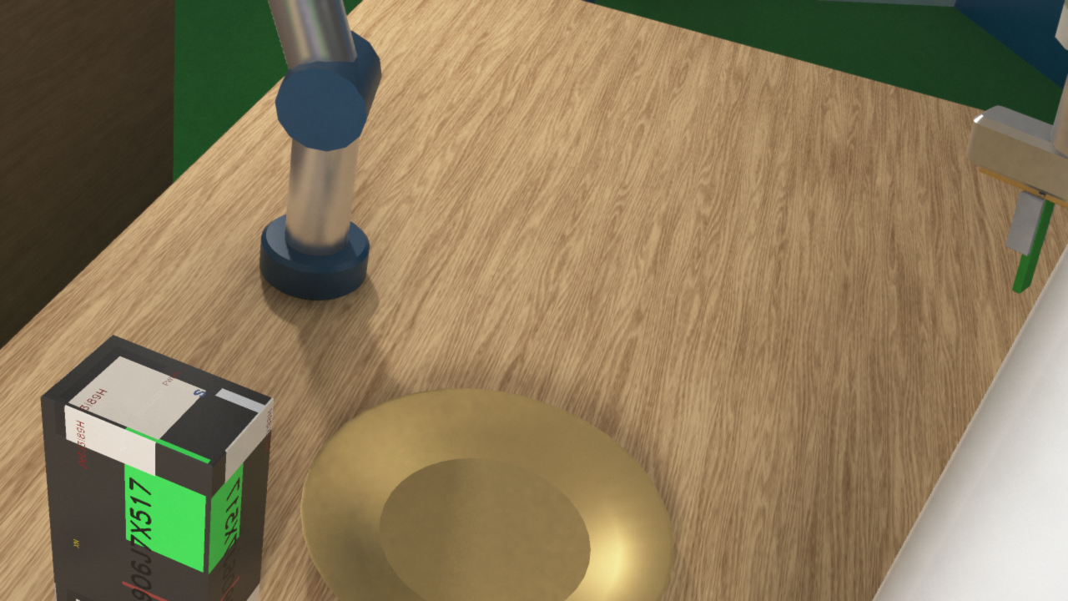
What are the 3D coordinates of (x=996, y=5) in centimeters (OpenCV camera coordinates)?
(157.1, -100.2, 408.6)

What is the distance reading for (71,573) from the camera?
2.277 feet

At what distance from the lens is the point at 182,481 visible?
0.617 metres

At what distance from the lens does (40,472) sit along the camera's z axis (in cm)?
80.0

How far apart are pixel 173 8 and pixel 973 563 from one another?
1651mm

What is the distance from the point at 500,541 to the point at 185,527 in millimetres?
249

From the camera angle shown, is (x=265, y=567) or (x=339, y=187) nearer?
(x=265, y=567)

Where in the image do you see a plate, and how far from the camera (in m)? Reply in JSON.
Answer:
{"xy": [482, 505], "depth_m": 0.844}

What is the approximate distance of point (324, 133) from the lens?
0.912 meters

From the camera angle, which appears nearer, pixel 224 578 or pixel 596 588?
pixel 224 578

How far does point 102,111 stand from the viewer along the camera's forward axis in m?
1.678

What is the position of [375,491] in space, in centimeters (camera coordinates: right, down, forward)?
(-11.0, 13.2, 83.1)

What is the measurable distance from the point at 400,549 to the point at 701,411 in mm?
298

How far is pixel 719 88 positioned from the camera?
1486 millimetres

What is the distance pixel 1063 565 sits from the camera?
364 mm

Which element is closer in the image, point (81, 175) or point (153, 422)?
point (153, 422)

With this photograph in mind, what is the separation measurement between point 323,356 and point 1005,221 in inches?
31.85

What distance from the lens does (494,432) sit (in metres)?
0.895
